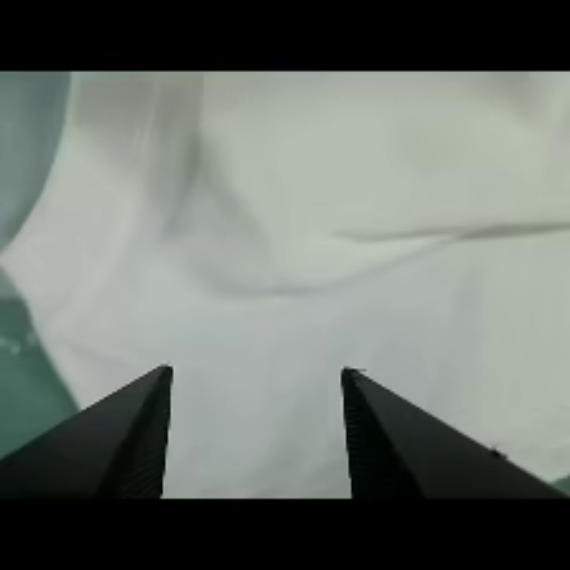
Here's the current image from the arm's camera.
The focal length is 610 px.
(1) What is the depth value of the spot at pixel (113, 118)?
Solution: ~184 mm
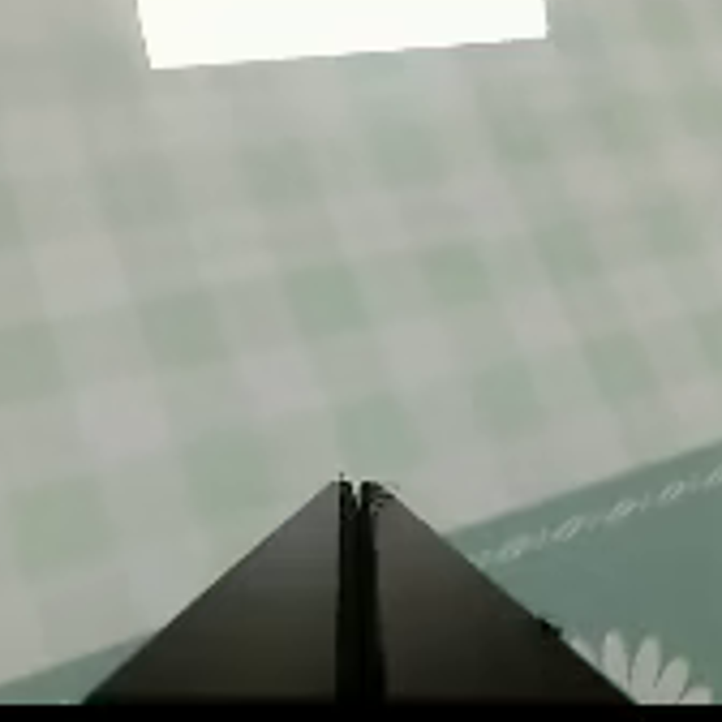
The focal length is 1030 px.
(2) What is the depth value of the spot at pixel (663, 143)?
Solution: ~656 mm
